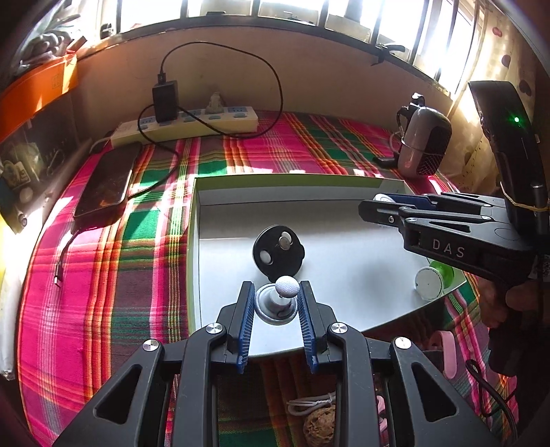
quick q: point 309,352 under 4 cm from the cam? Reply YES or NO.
NO

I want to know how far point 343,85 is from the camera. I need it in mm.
Roughly 384 mm

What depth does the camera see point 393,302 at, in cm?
Roughly 15.9 cm

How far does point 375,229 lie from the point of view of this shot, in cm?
Roughly 21.1 cm

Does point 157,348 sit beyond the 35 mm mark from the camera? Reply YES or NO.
YES

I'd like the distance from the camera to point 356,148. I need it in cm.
Roughly 34.5 cm

